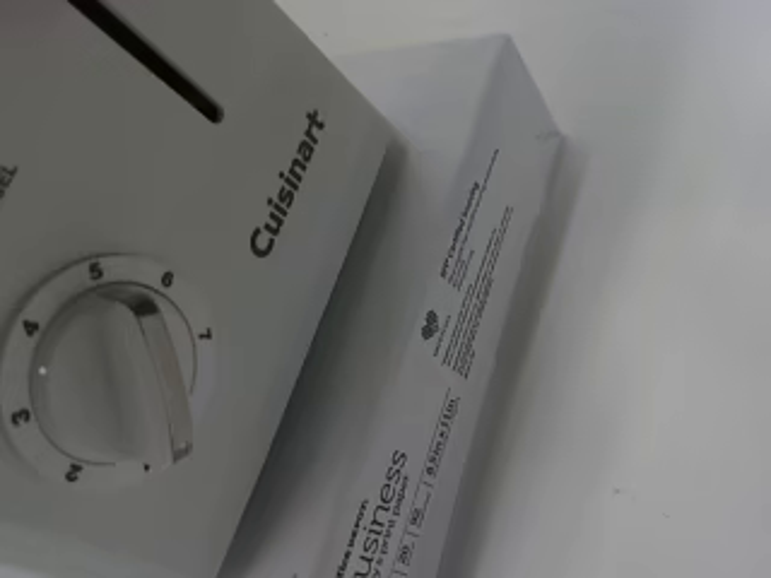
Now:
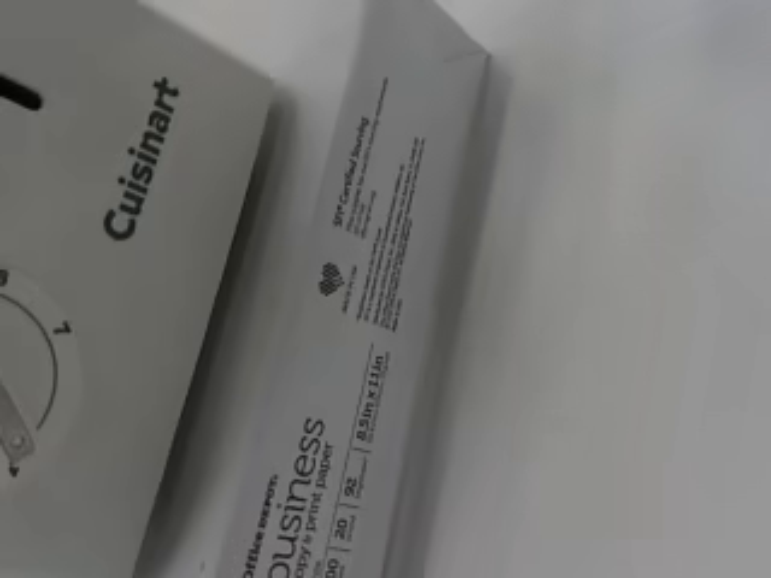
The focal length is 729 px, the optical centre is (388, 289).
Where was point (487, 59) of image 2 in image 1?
[562, 140]
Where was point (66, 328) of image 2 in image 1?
[208, 334]
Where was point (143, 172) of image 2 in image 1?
[286, 196]
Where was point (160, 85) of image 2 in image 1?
[311, 116]
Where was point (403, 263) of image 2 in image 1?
[481, 317]
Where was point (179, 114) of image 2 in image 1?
[322, 147]
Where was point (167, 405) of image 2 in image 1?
[269, 418]
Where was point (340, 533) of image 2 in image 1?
[403, 558]
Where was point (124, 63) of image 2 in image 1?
[289, 93]
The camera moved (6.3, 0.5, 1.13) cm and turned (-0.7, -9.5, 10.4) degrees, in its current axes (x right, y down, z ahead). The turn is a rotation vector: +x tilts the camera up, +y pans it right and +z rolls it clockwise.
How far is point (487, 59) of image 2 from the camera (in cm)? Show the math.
Match in image 1: (562, 140)
Lens distortion: small
With the camera's turn undone = (562, 140) rotated by (0.7, 9.5, -10.4) degrees = (663, 81)
Parallax in x = 663 − 487 = 176 px
Pixels from centre = 663 − 388 = 275 px
Depth = (focal length × move right − pixels from centre × move ahead) / parallax = (729 × 6.3 − 275 × 1.13) / 176 = (4592.7 − 310.75) / 176 = 4281.95 / 176 = 24.3 cm
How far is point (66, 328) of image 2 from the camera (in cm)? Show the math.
Match in image 1: (208, 334)
Lens distortion: small
With the camera's turn undone = (208, 334) rotated by (0.7, 9.5, -10.4) degrees = (342, 344)
Parallax in x = 342 − 66 = 276 px
Pixels from centre = 342 − 388 = -46 px
Depth = (focal length × move right − pixels from centre × move ahead) / parallax = (729 × 6.3 − (-46) × 1.13) / 276 = (4592.7 − (-51.98)) / 276 = 4644.68 / 276 = 16.8 cm
